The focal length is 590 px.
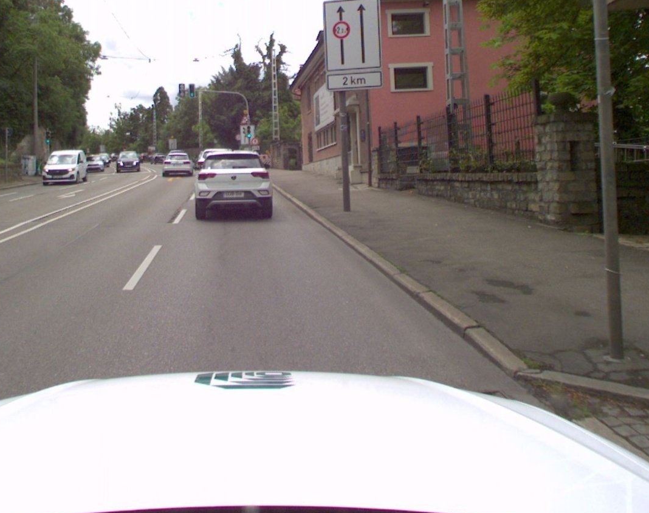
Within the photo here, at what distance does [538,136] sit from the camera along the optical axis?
9983mm

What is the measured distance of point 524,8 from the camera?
9.74 m

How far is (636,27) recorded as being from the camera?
8.83 m

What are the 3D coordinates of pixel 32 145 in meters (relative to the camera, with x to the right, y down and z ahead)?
(-20.98, -7.62, 39.01)

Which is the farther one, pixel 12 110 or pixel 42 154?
pixel 42 154

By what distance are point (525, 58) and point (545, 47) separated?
5.56 ft

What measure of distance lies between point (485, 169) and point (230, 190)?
5174mm

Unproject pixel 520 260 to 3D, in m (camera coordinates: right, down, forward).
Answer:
(2.19, -0.01, 7.36)

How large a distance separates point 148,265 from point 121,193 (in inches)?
545

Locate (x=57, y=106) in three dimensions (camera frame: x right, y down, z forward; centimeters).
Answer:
(-2006, -1085, 4057)

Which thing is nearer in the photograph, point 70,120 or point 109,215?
point 109,215

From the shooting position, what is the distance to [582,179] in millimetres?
9691

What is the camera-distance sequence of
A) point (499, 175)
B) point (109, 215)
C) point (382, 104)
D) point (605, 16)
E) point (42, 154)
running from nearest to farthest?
point (605, 16) → point (499, 175) → point (109, 215) → point (382, 104) → point (42, 154)

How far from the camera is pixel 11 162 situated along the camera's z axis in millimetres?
30945

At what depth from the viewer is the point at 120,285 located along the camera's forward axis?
659 centimetres

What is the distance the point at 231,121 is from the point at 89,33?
793 inches

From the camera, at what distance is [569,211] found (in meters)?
9.73

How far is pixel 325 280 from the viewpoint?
7048 mm

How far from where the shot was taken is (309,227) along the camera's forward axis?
11.5 metres

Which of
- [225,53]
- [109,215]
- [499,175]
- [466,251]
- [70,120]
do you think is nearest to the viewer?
[466,251]

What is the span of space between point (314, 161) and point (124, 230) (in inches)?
890

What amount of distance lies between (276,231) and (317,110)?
21.6 metres

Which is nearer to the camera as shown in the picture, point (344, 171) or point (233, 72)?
point (344, 171)
